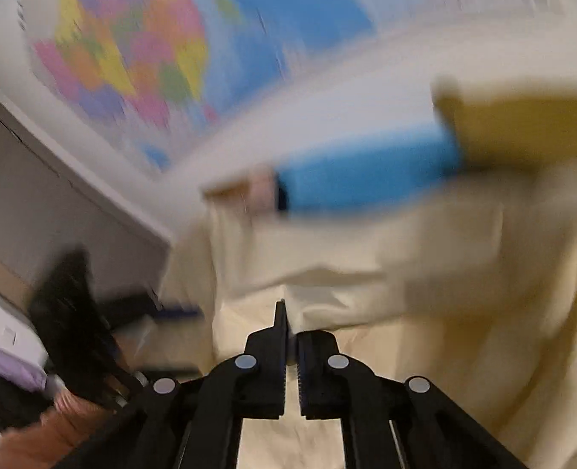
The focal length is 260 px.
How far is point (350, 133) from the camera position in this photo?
0.288 metres

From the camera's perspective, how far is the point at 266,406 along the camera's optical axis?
6.2 centimetres

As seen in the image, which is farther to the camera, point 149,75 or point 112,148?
point 112,148

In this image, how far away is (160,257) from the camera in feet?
4.789

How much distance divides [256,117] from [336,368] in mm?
338

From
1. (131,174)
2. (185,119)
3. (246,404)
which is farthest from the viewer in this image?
(131,174)

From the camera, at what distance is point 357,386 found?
64 millimetres

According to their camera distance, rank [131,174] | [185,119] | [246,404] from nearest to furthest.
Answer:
[246,404]
[185,119]
[131,174]

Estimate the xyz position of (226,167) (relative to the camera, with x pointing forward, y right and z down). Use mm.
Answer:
(495, -122, -133)

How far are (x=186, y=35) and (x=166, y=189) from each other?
2.032ft

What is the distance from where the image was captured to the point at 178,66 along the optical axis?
0.284 meters

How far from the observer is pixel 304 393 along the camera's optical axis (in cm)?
6.8

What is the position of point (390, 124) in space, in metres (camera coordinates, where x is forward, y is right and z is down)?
(0.246, 0.109, -0.118)

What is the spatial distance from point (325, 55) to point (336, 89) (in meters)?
0.043

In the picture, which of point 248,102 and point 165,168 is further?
point 165,168

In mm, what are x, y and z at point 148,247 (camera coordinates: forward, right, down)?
(1406, -840, 72)

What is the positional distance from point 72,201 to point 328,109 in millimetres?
1474

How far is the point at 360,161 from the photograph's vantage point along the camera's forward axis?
0.297 metres

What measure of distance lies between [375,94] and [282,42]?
106 millimetres

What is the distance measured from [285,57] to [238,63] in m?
0.062

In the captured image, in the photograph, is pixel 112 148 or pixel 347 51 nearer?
pixel 347 51

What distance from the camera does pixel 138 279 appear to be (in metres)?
1.353

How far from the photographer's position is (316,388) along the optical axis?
70 millimetres
